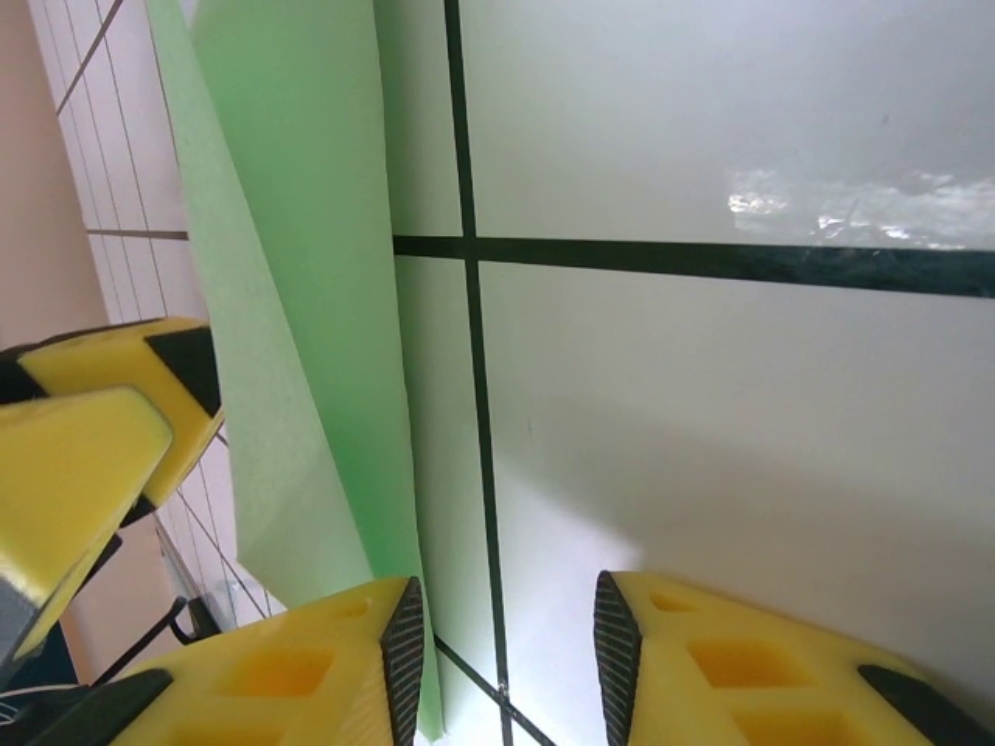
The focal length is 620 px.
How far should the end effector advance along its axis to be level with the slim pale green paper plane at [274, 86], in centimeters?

4.8 cm

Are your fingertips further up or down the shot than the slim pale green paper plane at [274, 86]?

down

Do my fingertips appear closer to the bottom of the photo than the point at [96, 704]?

no

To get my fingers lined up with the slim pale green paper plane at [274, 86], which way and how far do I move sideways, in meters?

0.040 m to the left

